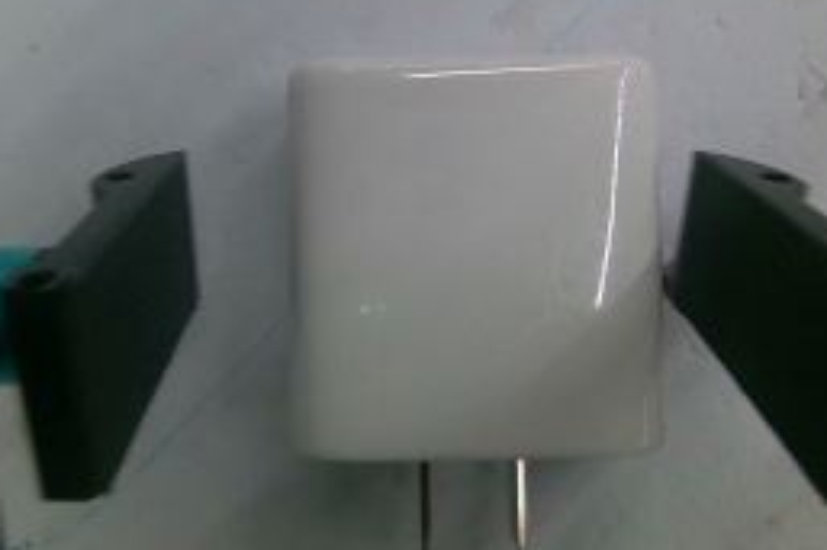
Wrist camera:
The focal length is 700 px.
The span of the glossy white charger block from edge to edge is 4.5 centimetres.
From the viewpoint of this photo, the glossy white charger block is 8.8 centimetres away.
